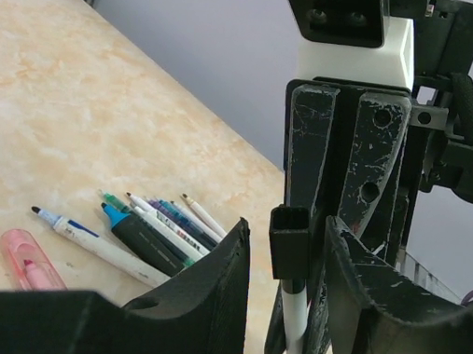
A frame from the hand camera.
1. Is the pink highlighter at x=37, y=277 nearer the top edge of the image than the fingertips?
no
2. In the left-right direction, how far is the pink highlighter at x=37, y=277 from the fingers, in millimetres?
left: 189
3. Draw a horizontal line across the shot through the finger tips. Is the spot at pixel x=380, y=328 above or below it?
below
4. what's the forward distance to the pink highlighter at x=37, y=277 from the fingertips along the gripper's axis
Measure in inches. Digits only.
2
